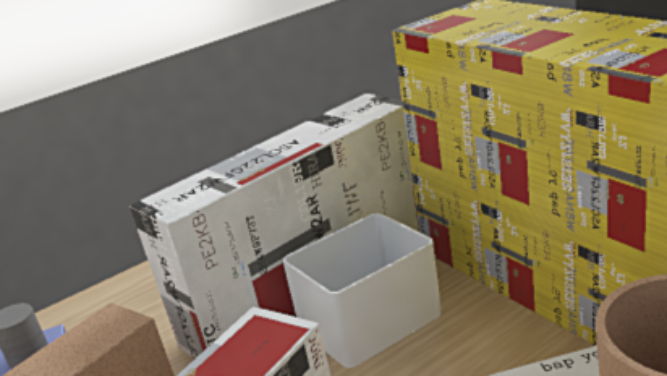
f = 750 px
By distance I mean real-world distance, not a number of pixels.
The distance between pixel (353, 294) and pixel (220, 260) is 85 mm.
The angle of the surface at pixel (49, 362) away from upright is 90 degrees.
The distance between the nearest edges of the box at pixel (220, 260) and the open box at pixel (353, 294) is 7 mm.
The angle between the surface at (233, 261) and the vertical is 0 degrees.
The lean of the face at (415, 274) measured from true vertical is 0 degrees.
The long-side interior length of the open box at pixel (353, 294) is 77 mm.
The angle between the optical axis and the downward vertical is 65 degrees.
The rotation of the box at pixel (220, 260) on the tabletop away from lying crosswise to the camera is 42 degrees.
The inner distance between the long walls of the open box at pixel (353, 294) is 60 mm.
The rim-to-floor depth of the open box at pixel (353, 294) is 55 mm.
